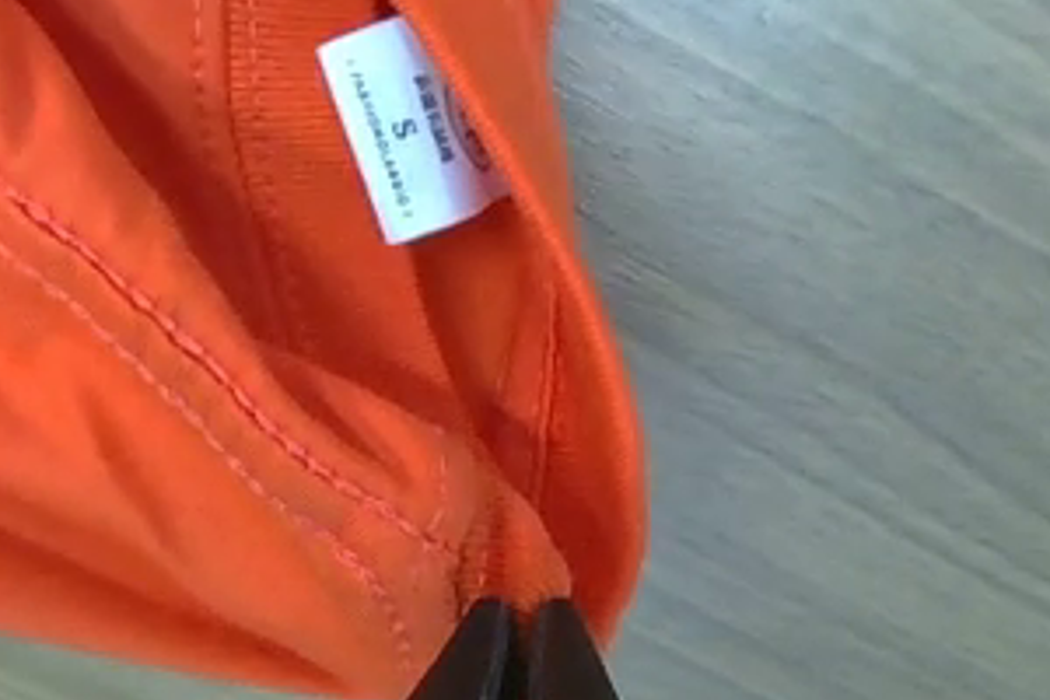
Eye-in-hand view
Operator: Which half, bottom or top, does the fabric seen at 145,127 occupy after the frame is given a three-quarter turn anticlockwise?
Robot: top
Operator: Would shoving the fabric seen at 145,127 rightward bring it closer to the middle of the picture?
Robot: yes
